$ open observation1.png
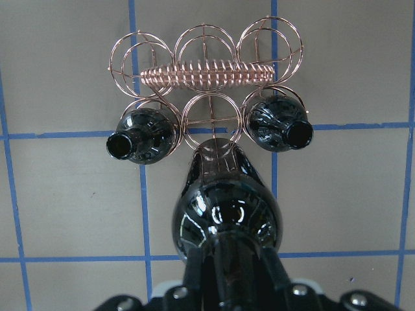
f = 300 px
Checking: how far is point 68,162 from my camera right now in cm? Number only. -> 54.4
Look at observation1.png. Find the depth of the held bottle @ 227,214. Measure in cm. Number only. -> 17.9
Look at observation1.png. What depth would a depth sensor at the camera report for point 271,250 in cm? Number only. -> 14.7
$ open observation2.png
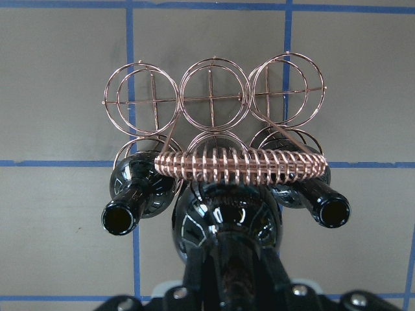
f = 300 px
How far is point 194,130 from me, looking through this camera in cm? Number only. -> 47.3
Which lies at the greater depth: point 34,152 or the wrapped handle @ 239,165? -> point 34,152
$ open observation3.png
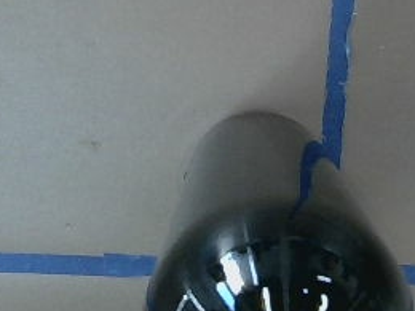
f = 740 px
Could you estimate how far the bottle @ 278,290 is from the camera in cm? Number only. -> 18.0
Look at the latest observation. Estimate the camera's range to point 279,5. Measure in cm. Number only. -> 32.0
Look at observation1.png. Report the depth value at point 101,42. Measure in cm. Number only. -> 50.9
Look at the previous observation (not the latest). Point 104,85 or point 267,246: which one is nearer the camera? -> point 267,246
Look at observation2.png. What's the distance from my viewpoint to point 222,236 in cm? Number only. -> 16.3
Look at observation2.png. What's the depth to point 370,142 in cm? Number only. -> 48.4
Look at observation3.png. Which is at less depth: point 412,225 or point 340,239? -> point 340,239
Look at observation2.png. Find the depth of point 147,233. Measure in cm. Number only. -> 50.0
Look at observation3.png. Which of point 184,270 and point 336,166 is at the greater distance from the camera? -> point 336,166
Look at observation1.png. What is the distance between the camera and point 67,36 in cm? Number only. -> 50.9
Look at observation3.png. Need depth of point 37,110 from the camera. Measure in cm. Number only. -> 33.5
